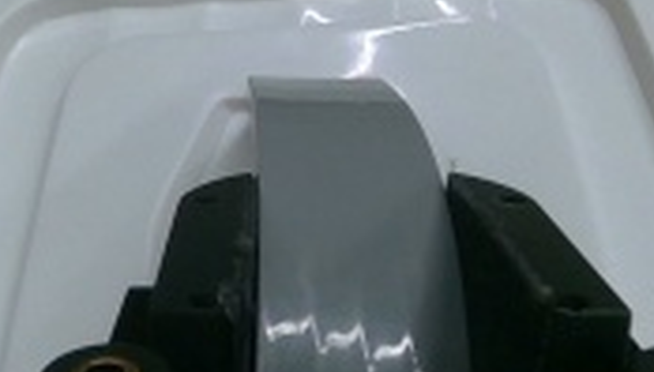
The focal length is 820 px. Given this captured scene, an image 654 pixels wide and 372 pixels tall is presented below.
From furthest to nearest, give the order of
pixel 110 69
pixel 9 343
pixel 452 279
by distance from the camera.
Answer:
pixel 110 69 → pixel 9 343 → pixel 452 279

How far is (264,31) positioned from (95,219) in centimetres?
5.5

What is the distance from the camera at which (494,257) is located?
0.08 m

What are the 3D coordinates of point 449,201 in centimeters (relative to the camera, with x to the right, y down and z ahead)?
(1.4, 0.2, 9.6)

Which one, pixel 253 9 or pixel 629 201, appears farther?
pixel 253 9

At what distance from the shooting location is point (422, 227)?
0.09 m

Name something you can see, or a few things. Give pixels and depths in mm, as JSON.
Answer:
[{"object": "grey handle", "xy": [351, 302], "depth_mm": 85}]

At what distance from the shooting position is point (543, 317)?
0.232ft

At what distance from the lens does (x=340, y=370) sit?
81 millimetres

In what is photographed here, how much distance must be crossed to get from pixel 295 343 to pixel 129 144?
3.75 inches

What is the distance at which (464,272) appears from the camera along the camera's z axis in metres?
0.09

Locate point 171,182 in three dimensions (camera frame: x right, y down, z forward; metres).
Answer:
(-0.031, -0.001, 0.161)

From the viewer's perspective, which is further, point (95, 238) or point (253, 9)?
point (253, 9)

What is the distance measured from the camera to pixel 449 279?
0.09 m

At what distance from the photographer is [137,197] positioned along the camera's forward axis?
0.525 ft

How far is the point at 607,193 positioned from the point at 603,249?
0.50 inches

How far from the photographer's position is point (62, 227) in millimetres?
158
